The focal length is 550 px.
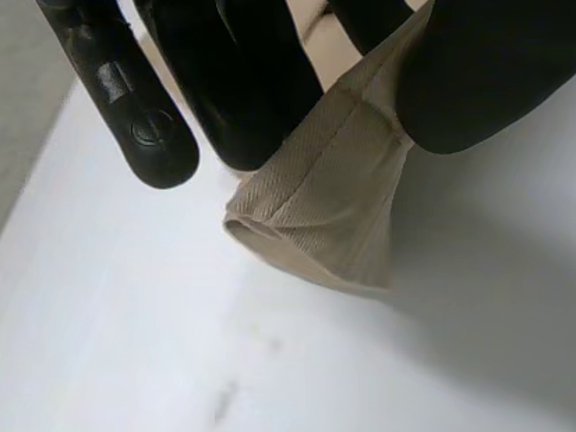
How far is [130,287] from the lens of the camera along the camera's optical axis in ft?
1.458

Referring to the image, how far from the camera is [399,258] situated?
0.851ft

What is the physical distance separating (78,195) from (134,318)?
23.2 cm

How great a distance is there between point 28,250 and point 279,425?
0.489 m

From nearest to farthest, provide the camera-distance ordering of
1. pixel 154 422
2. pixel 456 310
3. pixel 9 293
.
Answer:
pixel 456 310 → pixel 154 422 → pixel 9 293

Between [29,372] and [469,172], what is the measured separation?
1.533 feet

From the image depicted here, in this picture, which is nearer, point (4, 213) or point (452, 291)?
point (452, 291)

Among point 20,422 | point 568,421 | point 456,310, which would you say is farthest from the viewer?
point 20,422

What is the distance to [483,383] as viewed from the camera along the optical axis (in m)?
0.213

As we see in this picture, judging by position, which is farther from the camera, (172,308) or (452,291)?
(172,308)

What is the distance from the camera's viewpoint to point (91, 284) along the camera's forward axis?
50.0 centimetres

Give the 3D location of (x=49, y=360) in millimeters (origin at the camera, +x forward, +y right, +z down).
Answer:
(511, -216, 130)

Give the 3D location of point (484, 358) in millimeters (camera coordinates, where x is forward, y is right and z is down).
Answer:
(216, 77, 56)

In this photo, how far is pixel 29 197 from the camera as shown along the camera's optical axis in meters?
0.734

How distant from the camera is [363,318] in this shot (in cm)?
26.5

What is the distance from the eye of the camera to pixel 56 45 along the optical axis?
0.747 meters

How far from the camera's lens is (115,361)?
424 mm

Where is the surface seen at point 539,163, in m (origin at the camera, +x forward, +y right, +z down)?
(0.225, 0.105, -0.022)

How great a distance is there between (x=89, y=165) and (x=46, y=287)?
5.42 inches

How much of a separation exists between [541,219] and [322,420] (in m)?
0.135

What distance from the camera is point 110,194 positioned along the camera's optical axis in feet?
1.759

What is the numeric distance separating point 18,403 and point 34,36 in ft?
1.544
